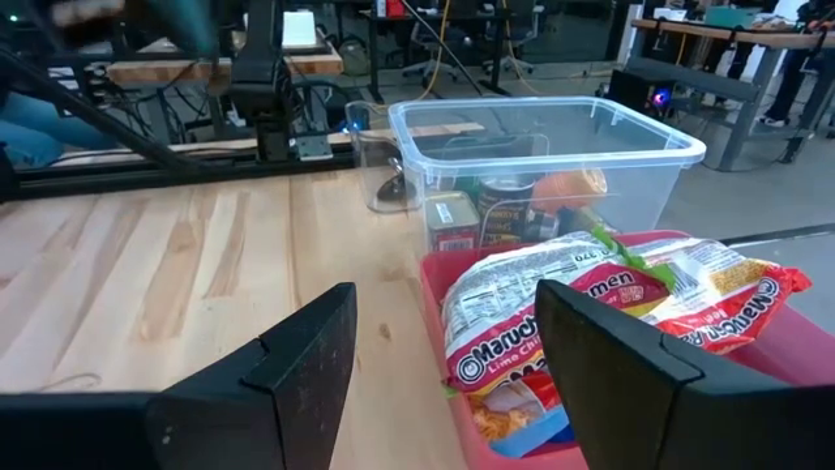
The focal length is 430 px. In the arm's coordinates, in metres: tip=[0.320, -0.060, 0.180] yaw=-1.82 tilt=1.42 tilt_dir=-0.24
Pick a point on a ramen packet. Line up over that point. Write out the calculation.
Ramen packet: pixel (513, 342)
Spot straight below the gripper: below the image
Gap right in the image ≈ 0.039 m
Gap up in the image ≈ 0.086 m
Image right, in the arm's axes = (cos(yaw), sin(yaw)) = (cos(-1.82), sin(-1.82)) = (-0.247, -0.969)
Image up, in the arm's axes = (-sin(yaw), cos(yaw)) = (0.969, -0.247)
Move = gap right · image right + gap up · image up = 0.039 · (-0.247, -0.969) + 0.086 · (0.969, -0.247) = (0.074, -0.059) m
Target = tip + move = (0.320, -0.060) + (0.074, -0.059) = (0.394, -0.119) m
Length of the move = √(0.074² + (-0.059)²) = 0.095 m
Lined up before the move (within 0.02 m)? 0.095 ≥ 0.02, so no
